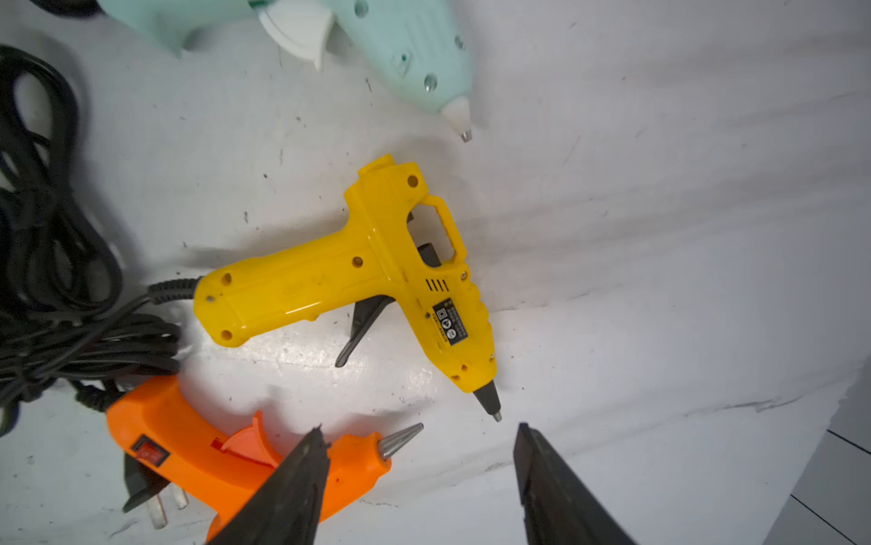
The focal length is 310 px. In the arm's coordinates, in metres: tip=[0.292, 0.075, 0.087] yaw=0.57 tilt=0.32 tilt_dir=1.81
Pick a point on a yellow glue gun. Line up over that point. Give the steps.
Yellow glue gun: at (377, 278)
Going straight down, the gripper lands at: (412, 349)
Offset right in the picture ≈ -0.016 m
Offset up in the picture ≈ 0.042 m
Picture right, in the arm's axes = (cos(yaw), sin(yaw)) = (cos(0.57), sin(0.57)) = (0.842, 0.540)
Picture up, in the arm's axes = (-sin(yaw), cos(yaw)) = (-0.540, 0.842)
Move = offset right × picture right + offset up × picture up = -0.016 × (0.842, 0.540) + 0.042 × (-0.540, 0.842) = (-0.036, 0.027) m
Target = tip + move = (0.292, 0.075) + (-0.036, 0.027) = (0.256, 0.102) m
Distance to move = √((-0.036)² + 0.027²) = 0.045 m
Lined up already (within 0.02 m)? 0.045 ≥ 0.02, so no
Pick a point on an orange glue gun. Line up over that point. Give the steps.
Orange glue gun: at (188, 448)
Going straight down, the gripper lands at: (412, 349)
Offset right in the picture ≈ -0.104 m
Offset up in the picture ≈ -0.032 m
Picture right, in the arm's axes = (cos(yaw), sin(yaw)) = (cos(0.57), sin(0.57)) = (0.842, 0.540)
Picture up, in the arm's axes = (-sin(yaw), cos(yaw)) = (-0.540, 0.842)
Move = offset right × picture right + offset up × picture up = -0.104 × (0.842, 0.540) + (-0.032) × (-0.540, 0.842) = (-0.070, -0.083) m
Target = tip + move = (0.292, 0.075) + (-0.070, -0.083) = (0.222, -0.008) m
Distance to move = √((-0.070)² + (-0.083)²) = 0.109 m
Lined up already (within 0.02 m)? 0.109 ≥ 0.02, so no
